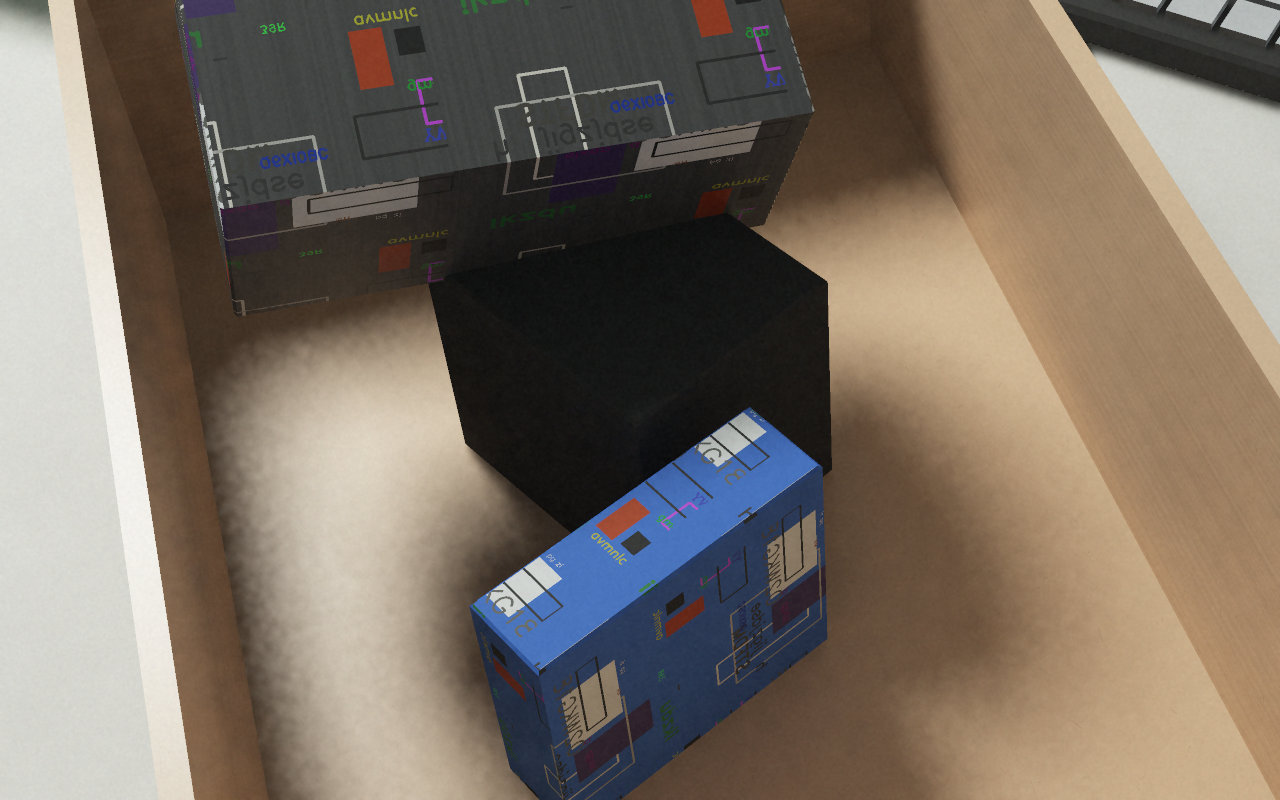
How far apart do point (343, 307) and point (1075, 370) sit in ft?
0.751

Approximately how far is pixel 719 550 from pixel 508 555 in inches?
4.37

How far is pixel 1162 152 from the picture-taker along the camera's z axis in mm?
690

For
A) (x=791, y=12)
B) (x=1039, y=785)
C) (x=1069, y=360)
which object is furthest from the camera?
(x=791, y=12)

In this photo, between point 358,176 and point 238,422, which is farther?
point 238,422

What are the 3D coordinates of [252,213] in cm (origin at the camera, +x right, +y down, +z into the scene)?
(-9.1, -4.4, 50.1)

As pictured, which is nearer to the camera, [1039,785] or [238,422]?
[1039,785]

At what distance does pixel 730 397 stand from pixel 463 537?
10.3 centimetres

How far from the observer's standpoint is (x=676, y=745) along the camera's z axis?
55.2 cm

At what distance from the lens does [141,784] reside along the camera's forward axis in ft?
1.864

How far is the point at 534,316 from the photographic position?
0.552 meters

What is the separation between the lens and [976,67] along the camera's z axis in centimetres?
62.0

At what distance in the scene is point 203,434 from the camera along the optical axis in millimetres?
642

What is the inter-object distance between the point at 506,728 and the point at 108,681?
126 mm

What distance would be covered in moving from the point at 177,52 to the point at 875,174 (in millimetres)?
225

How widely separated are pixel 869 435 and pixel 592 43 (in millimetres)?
159

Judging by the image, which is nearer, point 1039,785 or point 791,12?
point 1039,785

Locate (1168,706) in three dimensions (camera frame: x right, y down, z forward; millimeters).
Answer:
(138, 80, 554)

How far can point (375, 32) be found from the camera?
51.6 centimetres

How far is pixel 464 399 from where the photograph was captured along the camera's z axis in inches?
23.96

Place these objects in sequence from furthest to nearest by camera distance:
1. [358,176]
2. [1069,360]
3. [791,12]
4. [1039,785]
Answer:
[791,12], [1069,360], [1039,785], [358,176]

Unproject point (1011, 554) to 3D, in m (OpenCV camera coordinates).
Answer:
(0.103, 0.043, 0.589)

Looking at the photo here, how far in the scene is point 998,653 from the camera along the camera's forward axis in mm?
569
